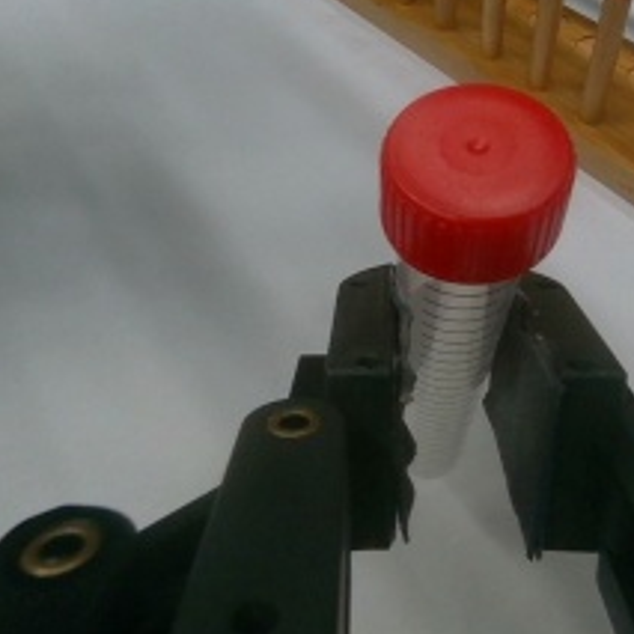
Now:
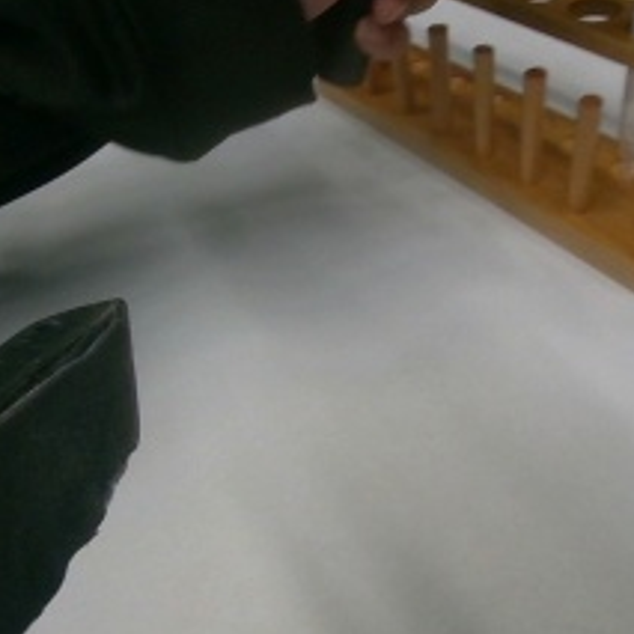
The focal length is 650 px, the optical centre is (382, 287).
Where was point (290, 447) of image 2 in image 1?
[270, 366]
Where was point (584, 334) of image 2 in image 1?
[590, 256]
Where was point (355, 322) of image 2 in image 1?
[343, 234]
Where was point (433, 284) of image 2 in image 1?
hidden
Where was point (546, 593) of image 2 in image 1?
hidden
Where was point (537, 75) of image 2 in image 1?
out of view
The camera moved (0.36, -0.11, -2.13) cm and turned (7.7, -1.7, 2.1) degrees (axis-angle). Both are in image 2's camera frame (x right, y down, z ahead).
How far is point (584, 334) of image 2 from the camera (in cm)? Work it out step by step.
In image 1: (590, 256)
Lens distortion: small
Without the rotation = (590, 256) rotated by (-7.7, 1.7, -2.1) degrees = (612, 336)
Disparity in x = 612 - 584 = 28 px
Pixels from centre = 612 - 382 = 230 px
Depth = (focal length * move right - pixels from centre * move ahead) / disparity = (650 * 0.36 - 230 * (-2.13)) / 28 = (234 - (-489.9)) / 28 = 723.9 / 28 = 25.9 cm
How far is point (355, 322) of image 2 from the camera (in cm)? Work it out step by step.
In image 1: (343, 234)
Lens distortion: small
Without the rotation = (343, 234) rotated by (-7.7, 1.7, -2.1) degrees = (362, 323)
Disparity in x = 362 - 355 = 7 px, too small to triangulate
Depth by eye ≈ 28.4 cm
